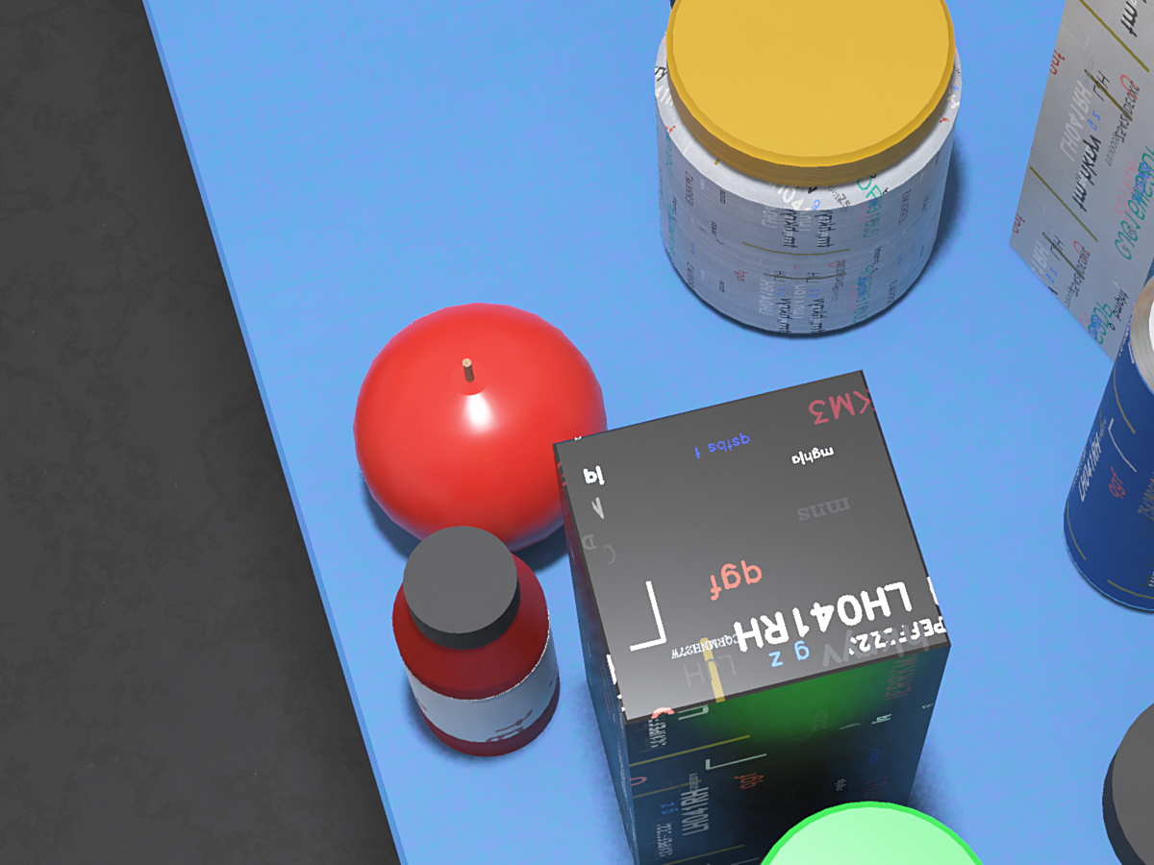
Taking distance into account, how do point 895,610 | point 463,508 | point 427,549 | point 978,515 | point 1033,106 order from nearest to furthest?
point 895,610 < point 427,549 < point 463,508 < point 978,515 < point 1033,106

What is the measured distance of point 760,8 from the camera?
68.3 cm

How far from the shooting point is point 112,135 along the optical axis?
1.792 metres

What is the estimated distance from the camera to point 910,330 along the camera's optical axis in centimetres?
75.4

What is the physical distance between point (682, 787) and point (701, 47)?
8.56 inches

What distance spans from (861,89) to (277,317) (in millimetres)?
208

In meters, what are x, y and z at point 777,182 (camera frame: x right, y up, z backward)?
(0.056, 0.070, -0.673)

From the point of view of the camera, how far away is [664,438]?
55.3 cm

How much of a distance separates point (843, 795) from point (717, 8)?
22.5 cm

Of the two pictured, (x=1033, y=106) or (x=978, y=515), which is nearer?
(x=978, y=515)

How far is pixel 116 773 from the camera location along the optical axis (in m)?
1.589

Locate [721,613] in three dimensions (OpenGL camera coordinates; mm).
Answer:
(32, -40, -535)

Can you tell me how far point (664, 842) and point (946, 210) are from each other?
9.80 inches

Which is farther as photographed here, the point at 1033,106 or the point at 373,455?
the point at 1033,106

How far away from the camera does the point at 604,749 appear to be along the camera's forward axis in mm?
700

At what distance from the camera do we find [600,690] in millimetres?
620

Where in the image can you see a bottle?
(476, 642)

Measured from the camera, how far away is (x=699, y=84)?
2.211 ft

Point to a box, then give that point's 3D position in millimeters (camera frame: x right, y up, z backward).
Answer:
[750,617], at (39, -41, -534)
